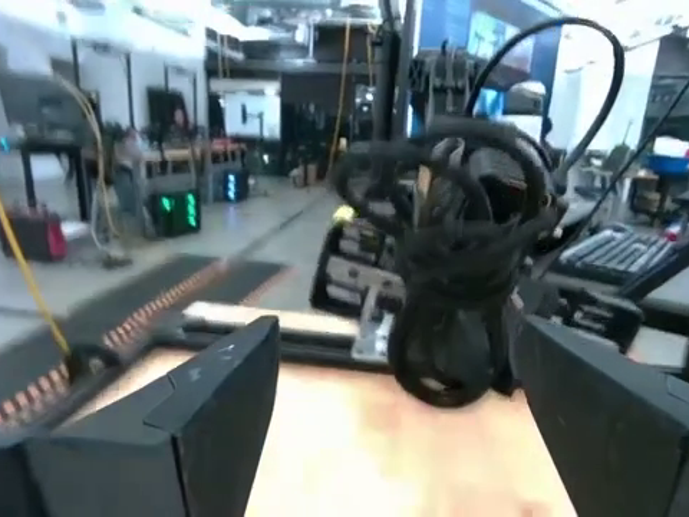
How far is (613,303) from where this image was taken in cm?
26.7

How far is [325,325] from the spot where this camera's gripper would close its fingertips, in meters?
0.617

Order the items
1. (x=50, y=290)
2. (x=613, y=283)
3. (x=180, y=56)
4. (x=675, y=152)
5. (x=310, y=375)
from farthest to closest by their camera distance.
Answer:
(x=180, y=56) > (x=675, y=152) > (x=50, y=290) > (x=613, y=283) > (x=310, y=375)

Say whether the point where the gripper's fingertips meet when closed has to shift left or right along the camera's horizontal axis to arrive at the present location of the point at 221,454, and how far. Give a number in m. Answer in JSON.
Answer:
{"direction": "left", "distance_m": 0.031}

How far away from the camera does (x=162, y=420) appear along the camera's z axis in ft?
0.199

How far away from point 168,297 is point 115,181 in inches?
73.51

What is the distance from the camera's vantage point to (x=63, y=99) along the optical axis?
12.343 feet

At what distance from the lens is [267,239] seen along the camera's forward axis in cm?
458.1

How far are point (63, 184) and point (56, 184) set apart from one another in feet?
0.176

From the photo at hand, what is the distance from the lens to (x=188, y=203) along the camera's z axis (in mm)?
4474

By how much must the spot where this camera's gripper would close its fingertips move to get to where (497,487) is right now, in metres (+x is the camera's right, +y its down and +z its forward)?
(0.129, 0.191, 0.313)

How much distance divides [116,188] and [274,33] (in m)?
2.446

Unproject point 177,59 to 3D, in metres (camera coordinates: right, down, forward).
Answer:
(-1.825, -2.170, 5.098)

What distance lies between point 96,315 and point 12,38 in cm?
340.1

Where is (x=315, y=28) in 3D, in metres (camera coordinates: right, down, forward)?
(-0.325, -2.550, 5.156)

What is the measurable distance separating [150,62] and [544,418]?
568.6cm

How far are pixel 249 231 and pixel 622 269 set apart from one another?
4.266 m

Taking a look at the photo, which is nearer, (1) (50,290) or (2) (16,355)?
(2) (16,355)

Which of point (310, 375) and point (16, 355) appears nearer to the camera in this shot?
point (310, 375)

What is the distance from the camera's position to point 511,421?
52.2cm

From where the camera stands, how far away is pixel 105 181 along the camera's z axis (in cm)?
401.1

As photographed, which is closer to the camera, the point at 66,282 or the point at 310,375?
the point at 310,375

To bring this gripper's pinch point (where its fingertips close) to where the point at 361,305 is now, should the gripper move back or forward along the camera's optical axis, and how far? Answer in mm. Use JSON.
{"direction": "forward", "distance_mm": 205}

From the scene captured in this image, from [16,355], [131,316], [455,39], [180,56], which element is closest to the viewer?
[455,39]

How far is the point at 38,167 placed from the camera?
12.909ft

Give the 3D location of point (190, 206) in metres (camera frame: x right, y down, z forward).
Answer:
(-1.481, -0.502, 4.489)

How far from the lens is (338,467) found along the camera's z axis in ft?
1.445
